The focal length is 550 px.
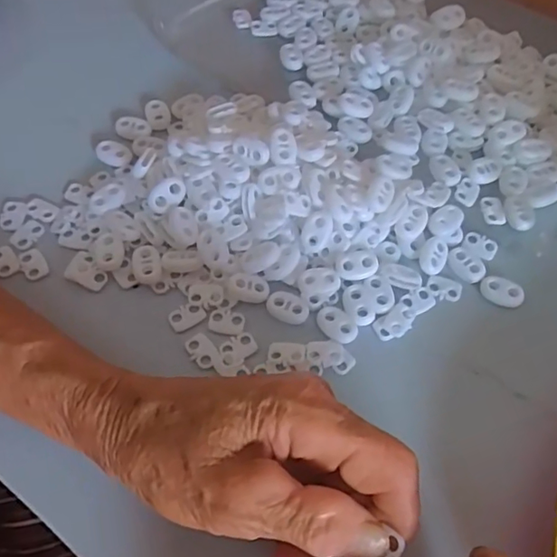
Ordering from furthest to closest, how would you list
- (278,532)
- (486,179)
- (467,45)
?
(467,45) → (486,179) → (278,532)

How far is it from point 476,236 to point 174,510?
21.5 centimetres

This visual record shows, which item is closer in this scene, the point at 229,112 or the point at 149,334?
the point at 149,334

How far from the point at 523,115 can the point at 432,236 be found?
103 mm

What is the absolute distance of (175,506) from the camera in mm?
190

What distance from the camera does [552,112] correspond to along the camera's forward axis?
1.129ft

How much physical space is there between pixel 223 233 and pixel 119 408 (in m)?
0.117

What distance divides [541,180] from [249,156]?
0.554ft

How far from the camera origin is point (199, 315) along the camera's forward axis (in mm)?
283

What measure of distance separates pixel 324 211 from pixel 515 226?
0.348 feet

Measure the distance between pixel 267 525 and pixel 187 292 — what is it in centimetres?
13.8

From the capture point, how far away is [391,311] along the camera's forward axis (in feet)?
0.931

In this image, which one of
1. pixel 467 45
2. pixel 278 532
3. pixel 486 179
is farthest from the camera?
pixel 467 45

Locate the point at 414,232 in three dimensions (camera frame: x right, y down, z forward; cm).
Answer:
(7.4, -2.5, 29.8)

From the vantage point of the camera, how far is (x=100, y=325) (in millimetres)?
280

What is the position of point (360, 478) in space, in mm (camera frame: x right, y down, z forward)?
(29, 71, 194)

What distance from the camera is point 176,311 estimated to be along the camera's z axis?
11.15 inches

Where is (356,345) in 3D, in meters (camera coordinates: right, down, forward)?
(0.039, 0.034, 0.276)

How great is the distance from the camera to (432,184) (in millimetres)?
309

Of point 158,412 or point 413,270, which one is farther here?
point 413,270

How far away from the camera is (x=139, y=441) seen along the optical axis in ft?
0.648

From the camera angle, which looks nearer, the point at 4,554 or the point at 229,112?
the point at 229,112

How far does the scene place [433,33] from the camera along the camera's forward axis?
35.9 centimetres
